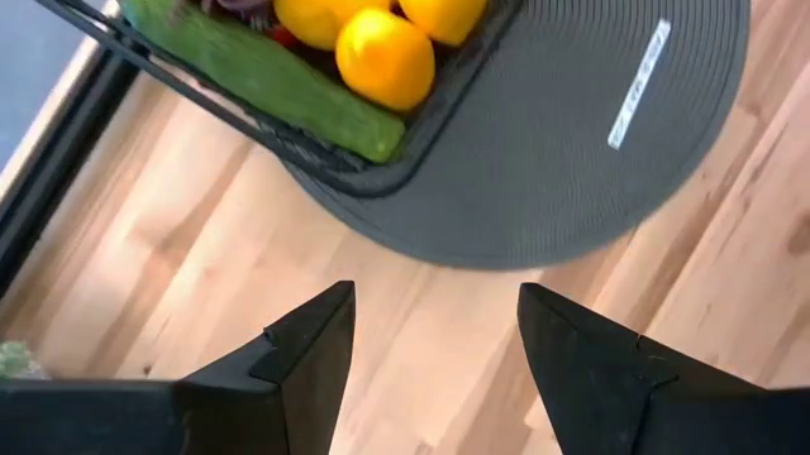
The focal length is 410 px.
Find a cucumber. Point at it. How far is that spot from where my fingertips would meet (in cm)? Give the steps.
Where the fingertips would meet: pixel (445, 302), depth ≈ 11.0 cm
Cucumber: pixel (246, 62), depth ≈ 22.2 cm
Forward = object depth - fingertip depth = 22.2 - 11.0 = 11.2 cm
Right of the fingertips ≈ -9.8 cm
Down from the fingertips ≈ -11.1 cm
Total distance = √(forward² + right² + down²) = √(11.2² + (-9.8)² + (-11.1)²) = 18.6 cm
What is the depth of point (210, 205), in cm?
28.8
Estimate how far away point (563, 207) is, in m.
0.294
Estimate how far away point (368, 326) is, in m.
0.291
